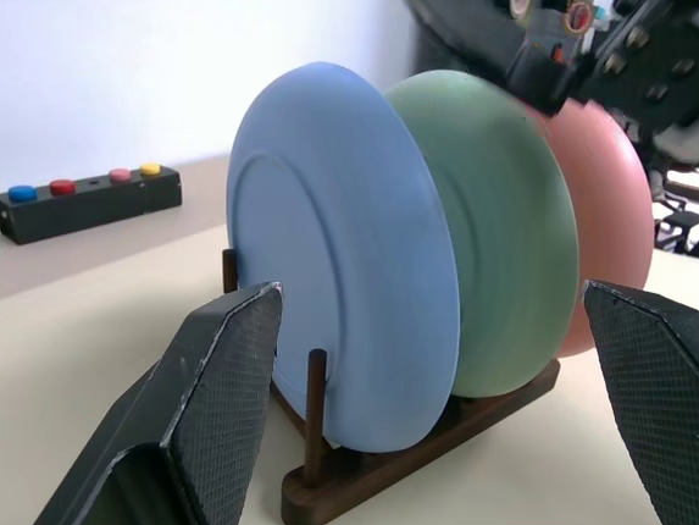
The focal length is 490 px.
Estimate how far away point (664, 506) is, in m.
0.073
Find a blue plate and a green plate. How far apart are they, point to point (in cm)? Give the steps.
Blue plate: at (336, 216), depth ≈ 17.7 cm
Green plate: at (499, 180), depth ≈ 19.8 cm
Gap across the image ≈ 6.6 cm
Depth gap = 19.8 − 17.7 = 2.1 cm
Distance = √(gap across the image² + depth gap²) = √(6.6² + 2.1²) = 6.9 cm
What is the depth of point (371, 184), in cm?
17.0
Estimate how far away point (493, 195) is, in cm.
19.9
